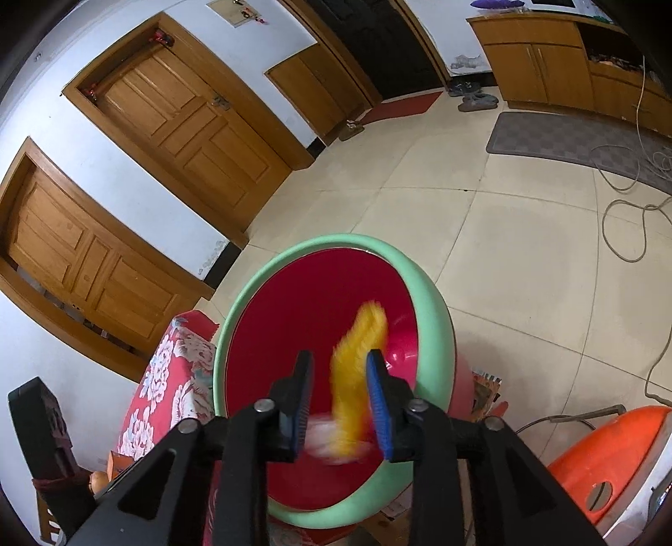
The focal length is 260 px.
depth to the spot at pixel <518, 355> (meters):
0.503
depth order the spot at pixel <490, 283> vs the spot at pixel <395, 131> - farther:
spot at pixel <395, 131>
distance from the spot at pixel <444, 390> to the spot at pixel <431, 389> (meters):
0.007
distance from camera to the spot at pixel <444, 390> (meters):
0.109
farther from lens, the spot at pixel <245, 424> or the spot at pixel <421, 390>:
spot at pixel <421, 390>
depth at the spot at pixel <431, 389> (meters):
0.108
